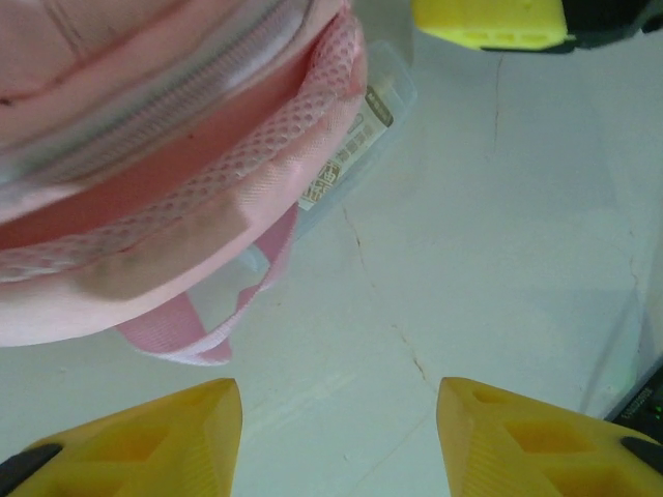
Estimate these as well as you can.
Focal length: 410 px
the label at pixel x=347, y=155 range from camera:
19.5 centimetres
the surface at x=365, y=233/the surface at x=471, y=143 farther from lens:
the surface at x=471, y=143
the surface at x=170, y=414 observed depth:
7.3 centimetres
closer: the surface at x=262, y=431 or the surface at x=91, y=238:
the surface at x=91, y=238
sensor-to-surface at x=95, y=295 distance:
8.6 centimetres
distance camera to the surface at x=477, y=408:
7.4 centimetres
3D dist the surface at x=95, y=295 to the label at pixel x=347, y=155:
13.5 centimetres
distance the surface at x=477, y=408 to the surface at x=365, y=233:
13.6 centimetres
